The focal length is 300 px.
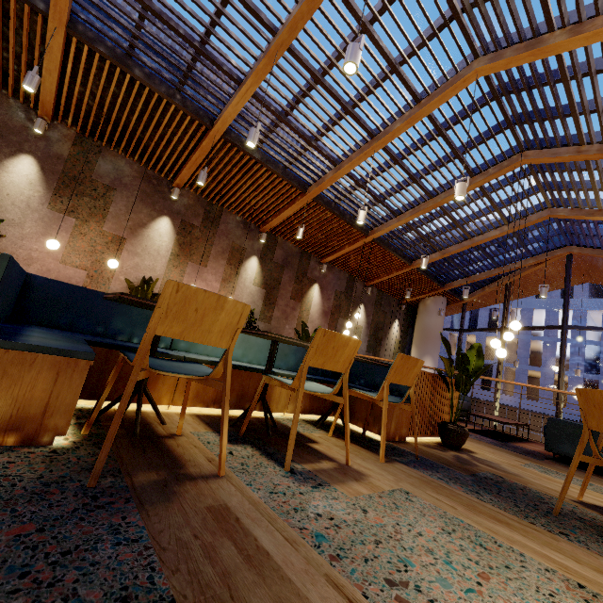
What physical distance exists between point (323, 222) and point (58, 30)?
6516mm

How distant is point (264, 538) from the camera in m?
1.07

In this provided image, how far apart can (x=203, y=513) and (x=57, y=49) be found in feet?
23.6

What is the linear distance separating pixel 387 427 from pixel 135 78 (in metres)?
6.93

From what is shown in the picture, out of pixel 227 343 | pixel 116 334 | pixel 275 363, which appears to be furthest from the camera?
pixel 275 363

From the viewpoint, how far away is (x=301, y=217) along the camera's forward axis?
888 cm

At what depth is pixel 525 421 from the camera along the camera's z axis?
3481 cm

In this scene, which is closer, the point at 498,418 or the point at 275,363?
the point at 275,363

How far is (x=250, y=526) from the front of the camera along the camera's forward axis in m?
1.12

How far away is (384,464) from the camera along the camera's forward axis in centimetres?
227

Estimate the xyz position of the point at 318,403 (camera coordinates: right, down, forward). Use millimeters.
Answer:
(200, 1173, 3461)

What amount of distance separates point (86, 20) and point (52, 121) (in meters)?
2.37

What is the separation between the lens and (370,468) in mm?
2104

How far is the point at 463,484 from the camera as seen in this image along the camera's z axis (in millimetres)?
2215

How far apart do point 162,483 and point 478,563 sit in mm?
1335

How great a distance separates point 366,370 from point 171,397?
7.92 feet

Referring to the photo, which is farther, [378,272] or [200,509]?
[378,272]

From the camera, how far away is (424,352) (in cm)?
1338

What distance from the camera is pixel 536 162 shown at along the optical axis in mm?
6609

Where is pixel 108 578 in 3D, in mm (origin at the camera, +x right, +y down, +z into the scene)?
(-491, 705, 769)

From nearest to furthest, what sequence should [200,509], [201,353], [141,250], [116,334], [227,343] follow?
1. [200,509]
2. [227,343]
3. [116,334]
4. [201,353]
5. [141,250]

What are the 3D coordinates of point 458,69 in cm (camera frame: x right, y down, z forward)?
(277, -410, 532)

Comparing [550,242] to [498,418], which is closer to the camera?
[498,418]
